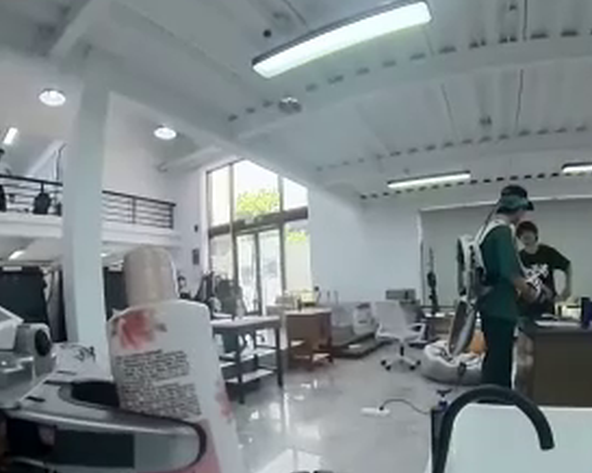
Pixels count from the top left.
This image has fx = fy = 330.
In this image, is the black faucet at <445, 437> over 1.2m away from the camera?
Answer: No
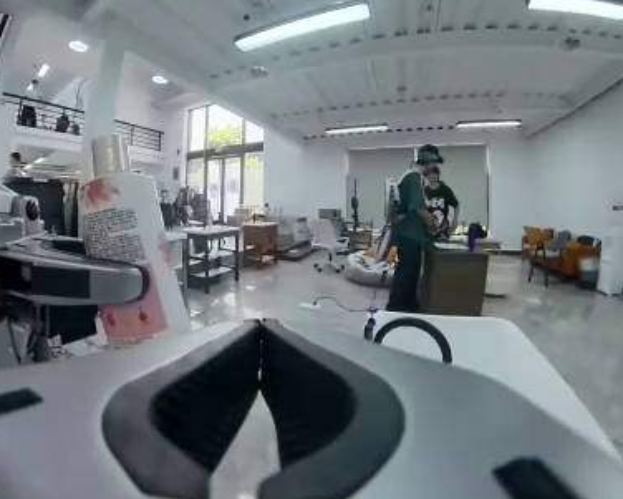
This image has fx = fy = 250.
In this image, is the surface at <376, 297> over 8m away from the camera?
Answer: No
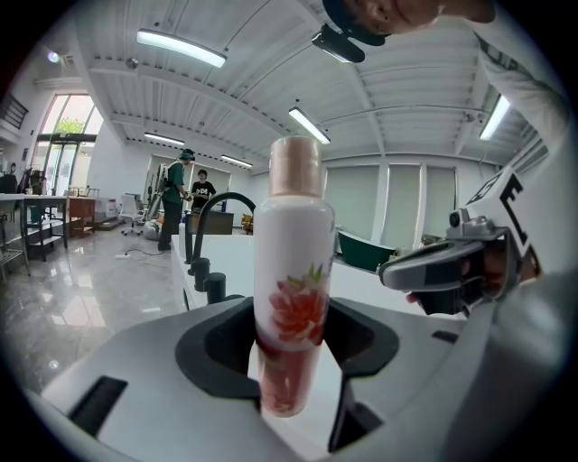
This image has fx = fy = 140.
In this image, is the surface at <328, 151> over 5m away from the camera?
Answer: No
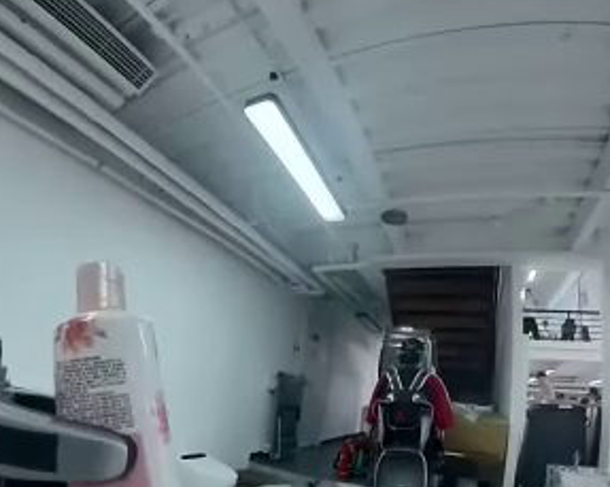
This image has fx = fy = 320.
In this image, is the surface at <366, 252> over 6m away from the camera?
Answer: No
